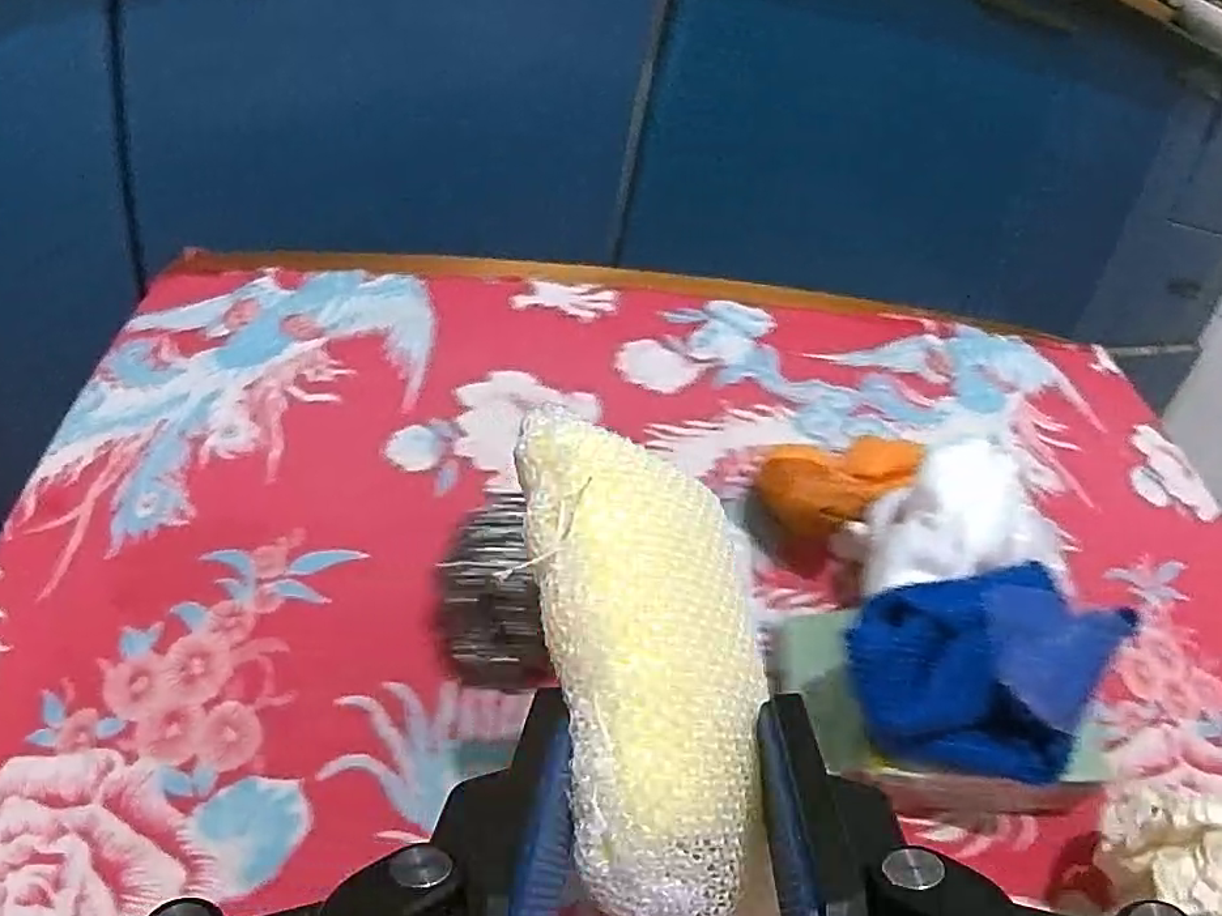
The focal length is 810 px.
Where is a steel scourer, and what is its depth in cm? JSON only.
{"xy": [485, 603], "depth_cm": 20.7}
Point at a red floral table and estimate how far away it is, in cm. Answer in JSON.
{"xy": [170, 656], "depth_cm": 20.7}
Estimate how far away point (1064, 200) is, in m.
0.84
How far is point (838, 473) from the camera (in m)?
0.29
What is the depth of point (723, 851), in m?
0.10
